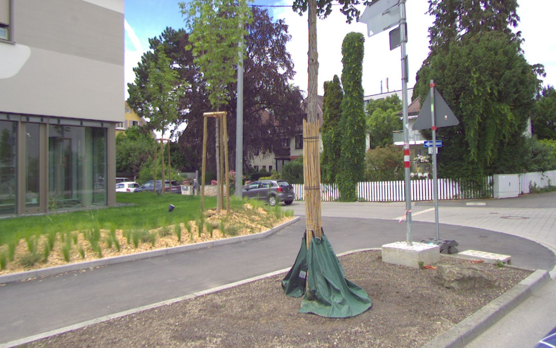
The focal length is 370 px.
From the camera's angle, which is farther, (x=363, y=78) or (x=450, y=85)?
(x=363, y=78)

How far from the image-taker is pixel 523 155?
1966 centimetres

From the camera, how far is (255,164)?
2164 inches

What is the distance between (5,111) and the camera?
9335 millimetres

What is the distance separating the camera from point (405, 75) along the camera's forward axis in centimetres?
578

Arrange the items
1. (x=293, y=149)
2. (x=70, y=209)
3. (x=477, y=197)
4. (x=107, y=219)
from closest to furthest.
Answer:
(x=107, y=219), (x=70, y=209), (x=477, y=197), (x=293, y=149)

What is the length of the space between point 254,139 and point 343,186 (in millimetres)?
16334

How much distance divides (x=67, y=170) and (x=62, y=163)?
4.35ft

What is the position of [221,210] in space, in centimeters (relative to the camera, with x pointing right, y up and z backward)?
(-143, -87, -929)

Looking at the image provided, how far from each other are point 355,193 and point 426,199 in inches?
141

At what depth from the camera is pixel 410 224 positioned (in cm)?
1093

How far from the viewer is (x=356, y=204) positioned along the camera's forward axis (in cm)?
1935

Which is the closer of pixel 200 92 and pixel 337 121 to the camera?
pixel 337 121

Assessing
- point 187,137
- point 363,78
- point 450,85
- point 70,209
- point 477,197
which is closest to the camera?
point 70,209

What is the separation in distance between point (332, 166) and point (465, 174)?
6.70m

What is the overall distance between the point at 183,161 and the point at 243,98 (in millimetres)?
30078

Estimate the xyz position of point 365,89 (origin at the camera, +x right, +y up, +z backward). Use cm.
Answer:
(495, 463, -2137)

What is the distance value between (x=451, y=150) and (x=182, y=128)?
1081 inches

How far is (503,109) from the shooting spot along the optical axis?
17.8m

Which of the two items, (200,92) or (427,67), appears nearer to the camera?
(427,67)

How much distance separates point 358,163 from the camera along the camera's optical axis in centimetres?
2091

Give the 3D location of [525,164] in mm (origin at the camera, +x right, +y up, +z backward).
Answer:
(12855, 492, -20425)

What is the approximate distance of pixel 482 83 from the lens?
1721 centimetres
